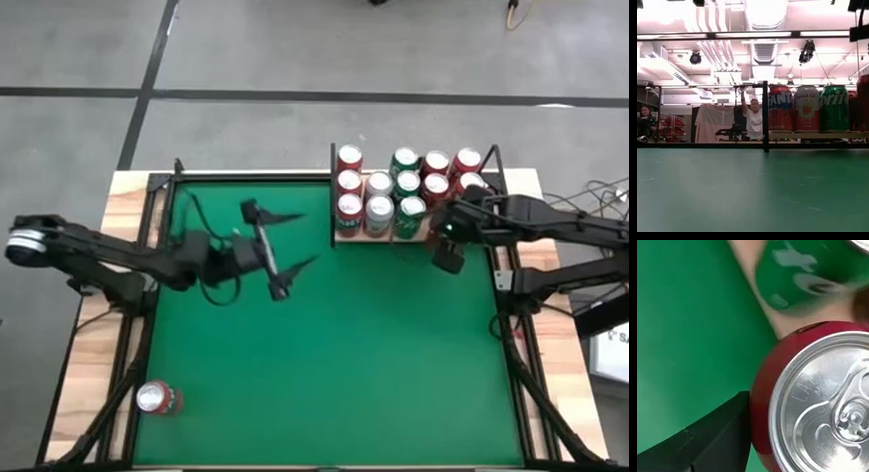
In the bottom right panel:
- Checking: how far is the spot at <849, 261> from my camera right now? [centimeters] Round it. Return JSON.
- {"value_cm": 11}
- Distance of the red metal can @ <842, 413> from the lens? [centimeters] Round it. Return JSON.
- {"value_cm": 8}
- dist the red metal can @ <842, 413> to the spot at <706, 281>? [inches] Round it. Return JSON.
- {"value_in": 8}
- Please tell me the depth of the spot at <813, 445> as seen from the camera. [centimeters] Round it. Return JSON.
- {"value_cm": 8}
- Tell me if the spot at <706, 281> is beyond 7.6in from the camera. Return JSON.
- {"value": true}
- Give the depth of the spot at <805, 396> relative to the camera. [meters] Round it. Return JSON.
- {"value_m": 0.08}
